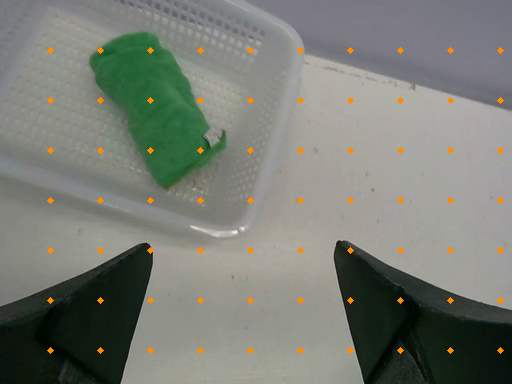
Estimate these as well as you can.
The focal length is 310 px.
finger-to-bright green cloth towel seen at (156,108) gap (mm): 241
